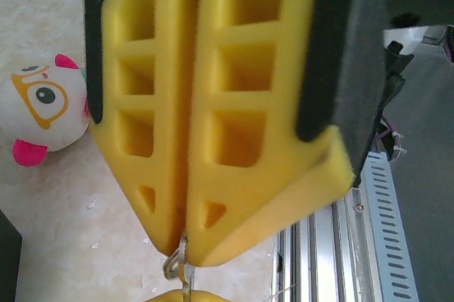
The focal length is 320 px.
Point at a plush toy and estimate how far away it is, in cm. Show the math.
Location: (38, 105)
Opposite edges: (19, 70), (66, 145)
Span in pixels = √((66 − 19)² + (145 − 70)²) = 89 px
True span ≈ 10.4 cm
Distance from the camera = focal length × true span / span in pixels = 320 × 10.4 / 89 = 37.4 cm
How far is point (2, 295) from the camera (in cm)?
28.5
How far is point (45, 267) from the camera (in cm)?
33.2
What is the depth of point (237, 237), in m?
0.064
